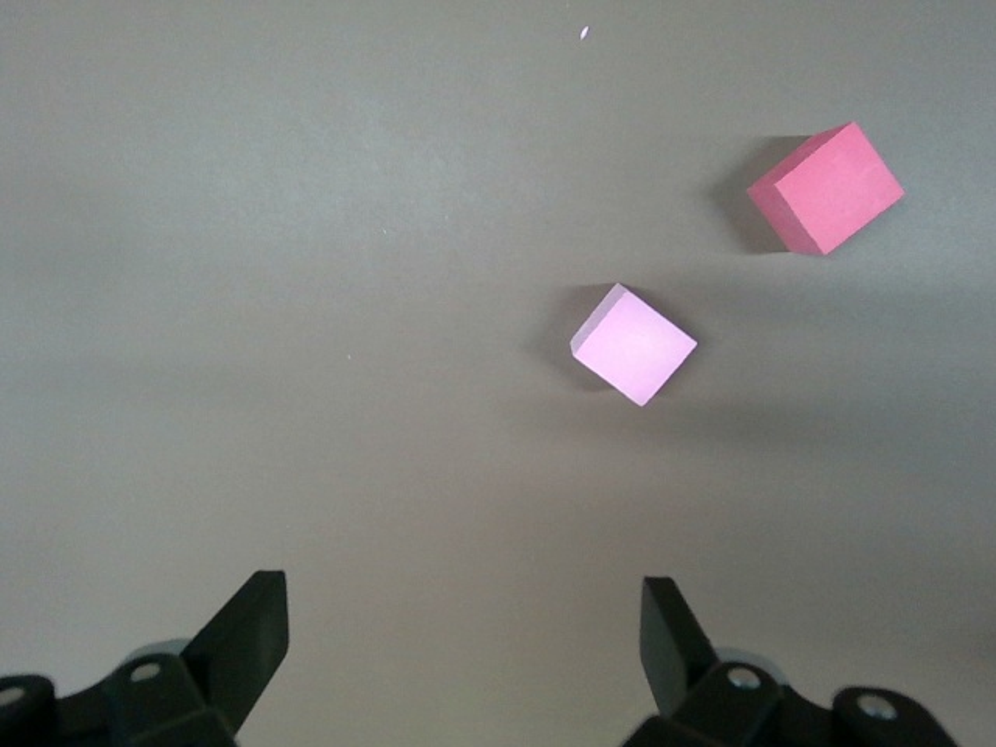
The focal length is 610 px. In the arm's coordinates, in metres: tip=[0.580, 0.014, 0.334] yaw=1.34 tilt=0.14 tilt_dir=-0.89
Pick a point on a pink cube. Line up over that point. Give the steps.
Pink cube: pixel (828, 190)
Going straight down, the gripper lands at: (525, 374)
Error right in the picture ~ 0.203 m
Error up in the picture ~ 0.135 m
Picture right, in the arm's axes = (cos(yaw), sin(yaw)) = (cos(1.34), sin(1.34)) = (0.229, 0.973)
Picture up, in the arm's axes = (-sin(yaw), cos(yaw)) = (-0.973, 0.229)
Move = error right * picture right + error up * picture up = 0.203 * (0.229, 0.973) + 0.135 * (-0.973, 0.229) = (-0.085, 0.228) m
Goal = tip + move = (0.580, 0.014) + (-0.085, 0.228) = (0.495, 0.242) m
Length of the move = sqrt((-0.085)**2 + 0.228**2) = 0.243 m
Lined up before moving (within 0.02 m)? 0.243 >= 0.02, so no
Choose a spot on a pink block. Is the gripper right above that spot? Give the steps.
Pink block: pixel (627, 343)
Going straight down, the gripper lands at: (525, 374)
Error right in the picture ~ 0.075 m
Error up in the picture ~ 0.034 m
Picture right, in the arm's axes = (cos(yaw), sin(yaw)) = (cos(1.34), sin(1.34)) = (0.229, 0.973)
Picture up, in the arm's axes = (-sin(yaw), cos(yaw)) = (-0.973, 0.229)
Move = error right * picture right + error up * picture up = 0.075 * (0.229, 0.973) + 0.034 * (-0.973, 0.229) = (-0.016, 0.081) m
Goal = tip + move = (0.580, 0.014) + (-0.016, 0.081) = (0.564, 0.095) m
Length of the move = sqrt((-0.016)**2 + 0.081**2) = 0.083 m
Lined up (within 0.02 m)? 0.083 >= 0.02, so no
